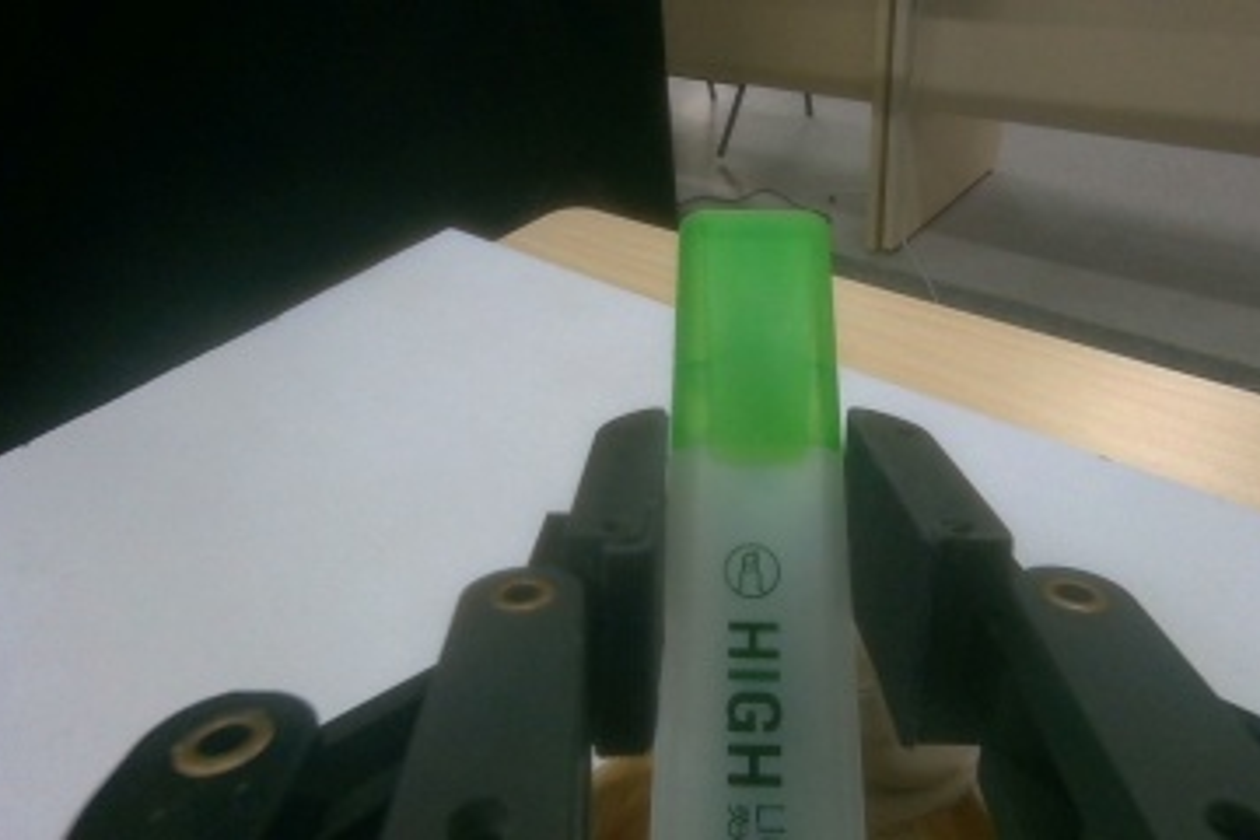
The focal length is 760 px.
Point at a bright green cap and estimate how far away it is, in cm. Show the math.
Pixel: (754, 330)
Edge pixels: (677, 336), (831, 336)
Apparent size = 831 - 677 = 154 px
Physical size ≈ 1.9 cm
Distance from the camera = focal length · physical size / apparent size = 760 · 1.9 / 154 = 9.4 cm
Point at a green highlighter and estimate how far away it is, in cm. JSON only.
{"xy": [757, 705], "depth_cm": 7.5}
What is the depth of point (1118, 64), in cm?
130.7
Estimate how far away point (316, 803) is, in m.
0.058
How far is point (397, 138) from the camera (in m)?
0.877
